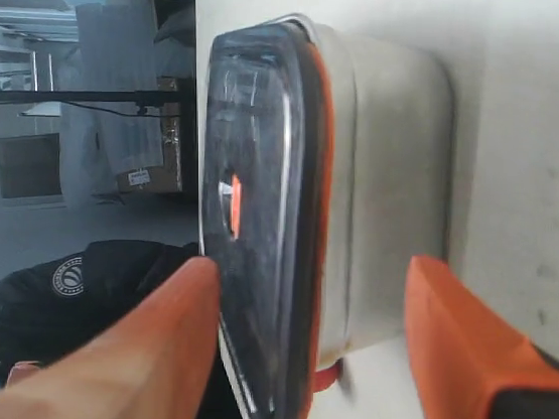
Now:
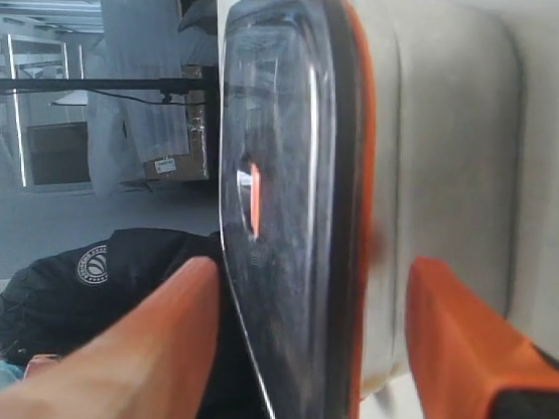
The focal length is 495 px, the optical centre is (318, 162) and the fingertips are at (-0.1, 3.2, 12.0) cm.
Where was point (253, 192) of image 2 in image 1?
[234, 200]
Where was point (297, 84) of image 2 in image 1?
[274, 110]
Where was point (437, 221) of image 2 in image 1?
[384, 221]
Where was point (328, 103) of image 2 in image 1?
[299, 128]
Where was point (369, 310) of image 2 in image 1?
[326, 293]
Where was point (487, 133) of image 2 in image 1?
[426, 151]
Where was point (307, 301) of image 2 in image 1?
[277, 286]
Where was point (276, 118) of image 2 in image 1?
[256, 138]
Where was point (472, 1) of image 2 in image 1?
[416, 43]
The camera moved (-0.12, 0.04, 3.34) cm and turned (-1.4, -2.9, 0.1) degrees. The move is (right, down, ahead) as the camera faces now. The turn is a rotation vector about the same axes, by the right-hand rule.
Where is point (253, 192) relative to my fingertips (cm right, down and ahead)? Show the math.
Match in image 1: (234, 200)
Lens distortion: small
Corrected for the turn = (234, 200) rotated by (1.4, 2.9, -0.1) degrees = (260, 188)
Shift in x = 260 - 253 = 7 px, too small to triangulate
Estimated depth: about 19.2 cm
Right of the camera = (x - centre x) * depth / focal length = (253 - 318) * 19.2 / 495 = -2.5 cm
Down from the camera = (y - centre y) * depth / focal length = (192 - 162) * 19.2 / 495 = 1.2 cm
From the fingertips = (right, down, depth) - fingertips = (-2.5, 1.2, 19.2) - (-0.1, 3.2, 12.0) = (-2.4, -2.0, 7.2) cm
Between the fingers? no
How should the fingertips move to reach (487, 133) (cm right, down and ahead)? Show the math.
Match in image 1: (426, 151)
Lens distortion: small
Corrected for the turn = (426, 151) rotated by (1.4, 2.9, -0.1) degrees = (453, 138)
Shift in x = 453 - 487 = -34 px
Pixels from centre = 453 - 318 = 135 px
Depth = (focal length * move right - pixels from centre * move ahead) / shift = (495 * (-0.12) - 135 * 3.34) / (-34) = (-59.4 - 450.9) / (-34) = -510.3 / (-34) = 15.0 cm
Right of the camera = (x - centre x) * depth / focal length = (487 - 318) * 15.0 / 495 = 5.1 cm
Down from the camera = (y - centre y) * depth / focal length = (133 - 162) * 15.0 / 495 = -0.9 cm
From the fingertips = (right, down, depth) - fingertips = (5.1, -0.9, 15.0) - (-0.1, 3.2, 12.0) = (5.2, -4.1, 3.0) cm
Between the fingers? no
